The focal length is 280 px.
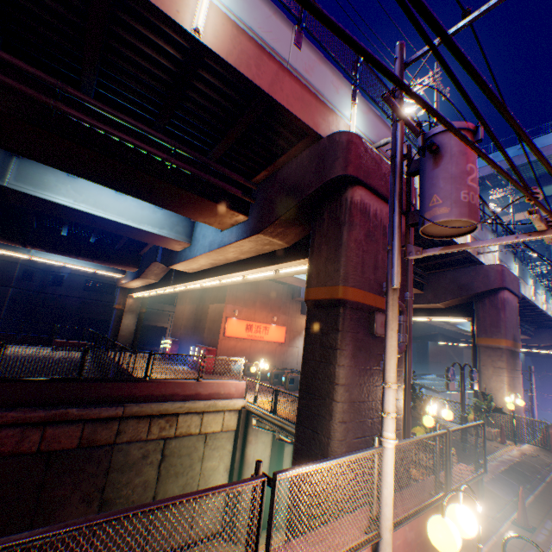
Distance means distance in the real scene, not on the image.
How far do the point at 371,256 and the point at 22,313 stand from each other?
147 feet

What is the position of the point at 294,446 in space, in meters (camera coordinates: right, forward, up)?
(0.46, 6.89, -4.26)

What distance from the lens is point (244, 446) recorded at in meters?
14.1

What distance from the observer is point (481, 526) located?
20.7 feet

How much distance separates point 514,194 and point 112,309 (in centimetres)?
5402

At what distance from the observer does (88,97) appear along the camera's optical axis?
699 cm

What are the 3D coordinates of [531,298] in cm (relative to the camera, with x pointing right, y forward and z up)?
(2166, 2338, -194)

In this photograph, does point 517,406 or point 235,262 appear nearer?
point 235,262

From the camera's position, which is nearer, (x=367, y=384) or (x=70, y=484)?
(x=367, y=384)

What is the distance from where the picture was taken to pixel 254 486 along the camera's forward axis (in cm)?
290

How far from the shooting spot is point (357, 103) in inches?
357

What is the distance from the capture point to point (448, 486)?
534 cm

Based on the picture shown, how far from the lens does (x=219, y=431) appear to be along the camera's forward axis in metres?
13.8

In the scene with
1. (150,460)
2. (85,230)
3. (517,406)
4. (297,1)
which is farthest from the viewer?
(85,230)

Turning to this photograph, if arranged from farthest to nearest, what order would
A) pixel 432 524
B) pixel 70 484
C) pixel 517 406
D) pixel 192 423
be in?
pixel 517 406, pixel 192 423, pixel 70 484, pixel 432 524

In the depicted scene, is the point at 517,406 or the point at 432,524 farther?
the point at 517,406

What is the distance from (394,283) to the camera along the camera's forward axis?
4523 mm

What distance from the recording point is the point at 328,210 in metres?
7.73

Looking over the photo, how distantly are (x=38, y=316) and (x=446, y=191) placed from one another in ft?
155

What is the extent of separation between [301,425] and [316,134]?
776 centimetres

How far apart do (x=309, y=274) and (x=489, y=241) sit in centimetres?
445

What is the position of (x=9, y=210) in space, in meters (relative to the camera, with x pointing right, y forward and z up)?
(-16.95, 17.58, 4.15)

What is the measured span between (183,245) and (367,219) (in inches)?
408
